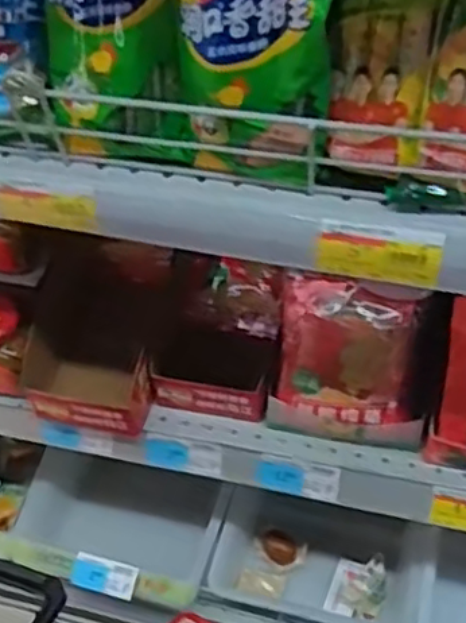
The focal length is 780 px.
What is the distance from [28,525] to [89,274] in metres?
0.344

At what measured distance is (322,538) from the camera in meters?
0.985

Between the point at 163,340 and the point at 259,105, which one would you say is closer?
the point at 259,105

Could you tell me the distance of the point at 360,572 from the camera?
0.938m

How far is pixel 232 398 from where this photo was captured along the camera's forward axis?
772mm

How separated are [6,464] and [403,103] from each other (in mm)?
794

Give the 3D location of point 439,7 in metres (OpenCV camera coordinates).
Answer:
(0.118, -0.171, 0.477)

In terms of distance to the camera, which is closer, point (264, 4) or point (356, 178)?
point (264, 4)

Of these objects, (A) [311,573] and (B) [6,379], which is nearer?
(B) [6,379]

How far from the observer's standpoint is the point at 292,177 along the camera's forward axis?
20.91 inches

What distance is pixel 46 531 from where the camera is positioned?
3.295 feet

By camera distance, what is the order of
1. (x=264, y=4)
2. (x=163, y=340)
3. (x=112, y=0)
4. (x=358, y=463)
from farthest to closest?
(x=163, y=340) → (x=358, y=463) → (x=112, y=0) → (x=264, y=4)

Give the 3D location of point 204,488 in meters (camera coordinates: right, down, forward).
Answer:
(-0.045, 0.277, 1.183)

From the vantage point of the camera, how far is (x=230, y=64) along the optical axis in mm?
492

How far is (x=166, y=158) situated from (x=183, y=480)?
72.3 centimetres

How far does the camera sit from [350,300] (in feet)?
2.263

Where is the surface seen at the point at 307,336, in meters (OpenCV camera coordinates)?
(0.068, 0.025, 0.718)

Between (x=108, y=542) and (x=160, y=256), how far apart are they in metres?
0.391

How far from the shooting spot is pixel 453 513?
0.729m

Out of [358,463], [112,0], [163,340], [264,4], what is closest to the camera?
[264,4]

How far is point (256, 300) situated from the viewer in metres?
0.856

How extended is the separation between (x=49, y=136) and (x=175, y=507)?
2.465ft

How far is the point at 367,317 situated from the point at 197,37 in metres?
0.289
